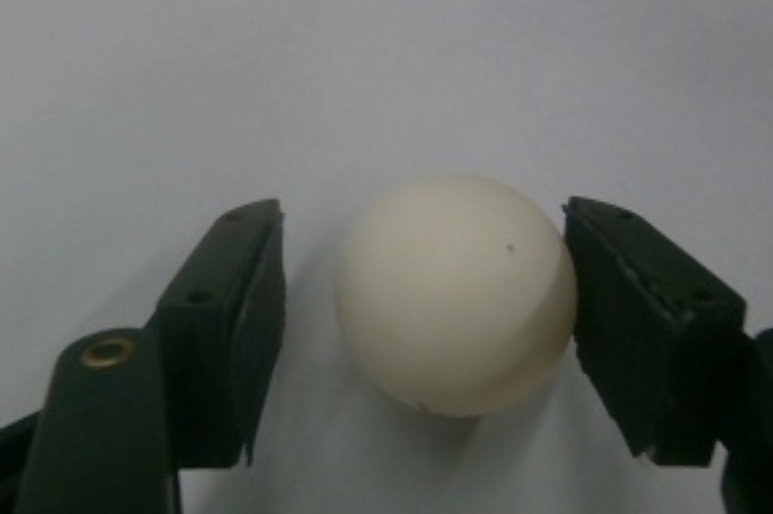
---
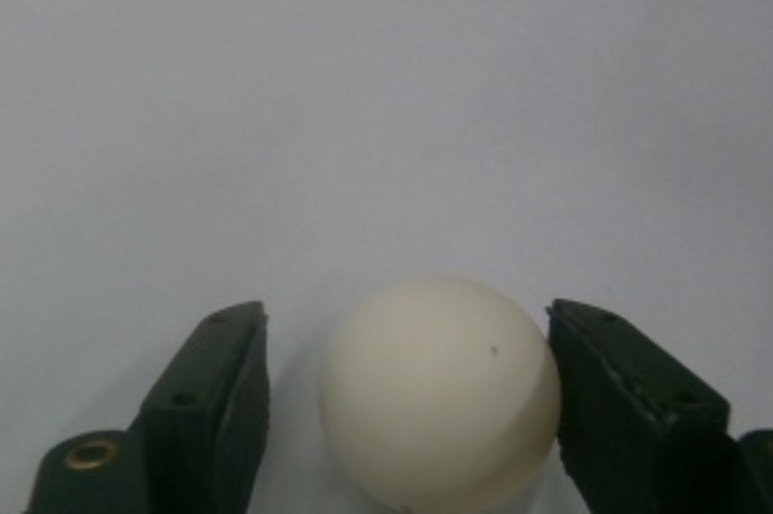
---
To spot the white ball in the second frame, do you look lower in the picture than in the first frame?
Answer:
Yes
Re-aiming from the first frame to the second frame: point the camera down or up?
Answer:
Up
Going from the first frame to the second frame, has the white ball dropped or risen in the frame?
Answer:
Dropped
